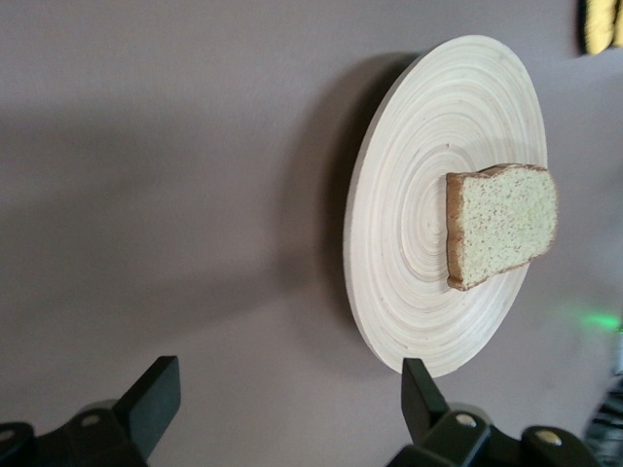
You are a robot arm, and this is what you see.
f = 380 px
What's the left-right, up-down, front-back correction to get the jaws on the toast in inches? 8.1 in to the right; 1.7 in up; 9.1 in forward
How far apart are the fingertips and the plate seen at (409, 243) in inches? approx. 8.2 in
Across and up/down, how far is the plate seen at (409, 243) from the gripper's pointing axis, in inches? 3.7 in to the right; 1.6 in up
